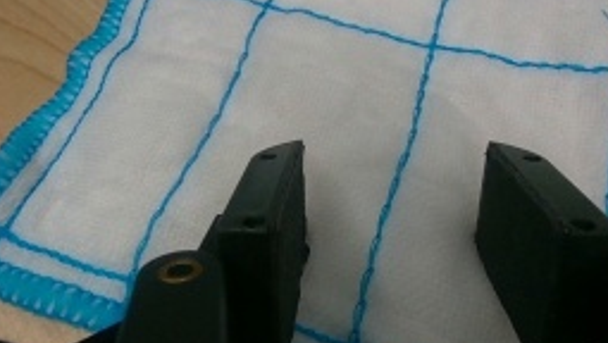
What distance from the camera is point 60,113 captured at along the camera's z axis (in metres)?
0.13

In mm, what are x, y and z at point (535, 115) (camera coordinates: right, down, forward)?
(58, -14, 124)

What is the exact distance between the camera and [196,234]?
0.11 m

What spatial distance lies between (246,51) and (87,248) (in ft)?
0.21

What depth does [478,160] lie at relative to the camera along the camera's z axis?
0.12 meters

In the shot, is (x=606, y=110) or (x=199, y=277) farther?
(x=606, y=110)

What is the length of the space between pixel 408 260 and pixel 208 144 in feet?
0.18

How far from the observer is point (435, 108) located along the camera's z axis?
0.13 metres

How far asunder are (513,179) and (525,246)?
11mm

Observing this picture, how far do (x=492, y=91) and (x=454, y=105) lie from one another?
11 millimetres

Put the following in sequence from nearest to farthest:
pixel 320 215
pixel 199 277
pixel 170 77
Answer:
pixel 199 277, pixel 320 215, pixel 170 77

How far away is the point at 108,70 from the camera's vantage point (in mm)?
140

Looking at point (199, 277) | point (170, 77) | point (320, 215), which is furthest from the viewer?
point (170, 77)

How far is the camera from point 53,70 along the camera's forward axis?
0.14 meters

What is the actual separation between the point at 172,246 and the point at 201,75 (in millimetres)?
47

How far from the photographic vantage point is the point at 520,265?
0.251ft

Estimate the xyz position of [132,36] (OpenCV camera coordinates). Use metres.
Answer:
(-0.047, -0.037, 0.145)

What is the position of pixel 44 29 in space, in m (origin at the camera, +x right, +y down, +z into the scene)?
(-0.072, -0.040, 0.149)

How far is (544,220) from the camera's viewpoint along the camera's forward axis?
0.07 m

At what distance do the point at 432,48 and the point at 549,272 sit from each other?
0.08 meters

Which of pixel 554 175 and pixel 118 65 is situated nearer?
pixel 554 175

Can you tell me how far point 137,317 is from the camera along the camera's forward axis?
62 mm
